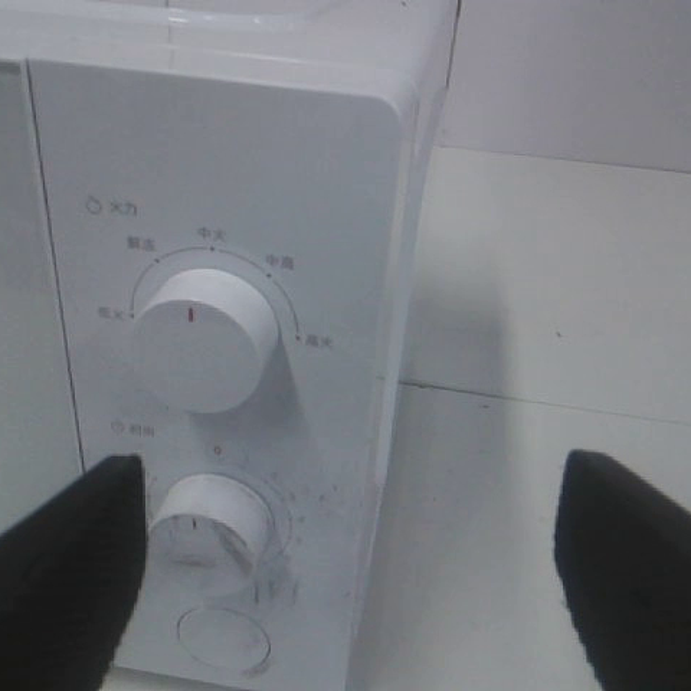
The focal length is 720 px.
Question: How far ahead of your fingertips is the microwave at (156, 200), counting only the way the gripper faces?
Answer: 8.5 cm

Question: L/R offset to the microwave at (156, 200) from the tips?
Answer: Left by 4.9 cm

